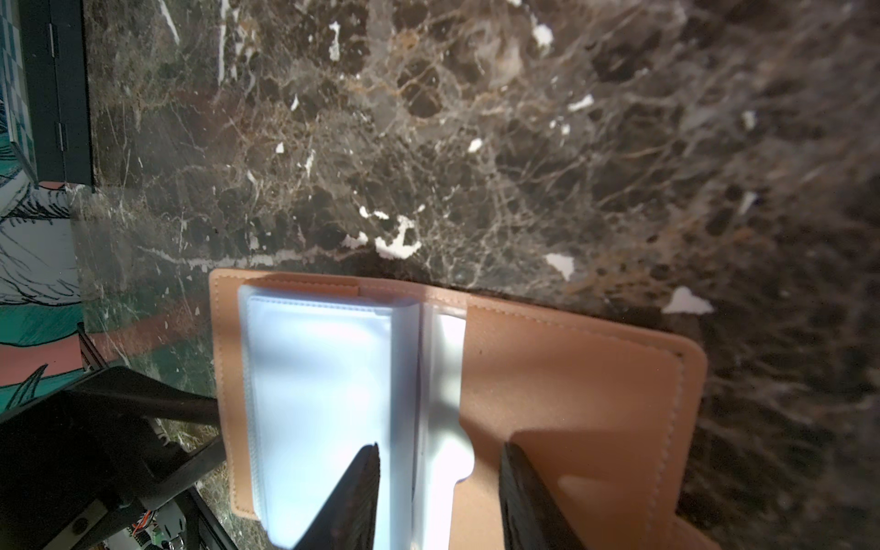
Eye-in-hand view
[INFO] range to the tan card holder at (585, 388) from gripper tips (cm): 4.8
